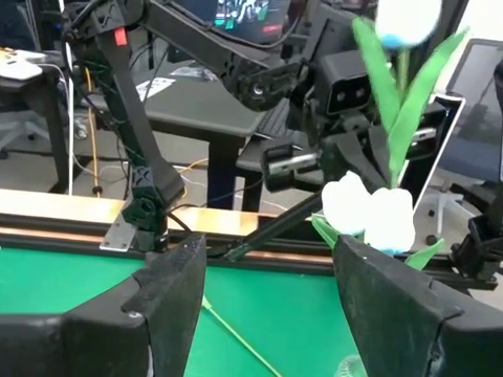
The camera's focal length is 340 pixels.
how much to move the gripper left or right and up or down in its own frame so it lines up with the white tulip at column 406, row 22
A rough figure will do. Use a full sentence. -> To line the gripper up with the white tulip at column 406, row 22 in its own frame, it should move 9 cm right and 8 cm up.
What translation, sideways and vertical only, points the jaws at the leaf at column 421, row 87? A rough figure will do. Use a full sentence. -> To aim the arm at the leaf at column 421, row 87, jog it 11 cm right and 4 cm up.
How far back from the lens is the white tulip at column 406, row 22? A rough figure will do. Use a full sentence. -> The z-distance from the camera to the white tulip at column 406, row 22 is 20 cm.
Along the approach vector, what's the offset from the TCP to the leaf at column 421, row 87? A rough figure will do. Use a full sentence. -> The remaining forward travel before the fingers are even with the leaf at column 421, row 87 is 13 cm.
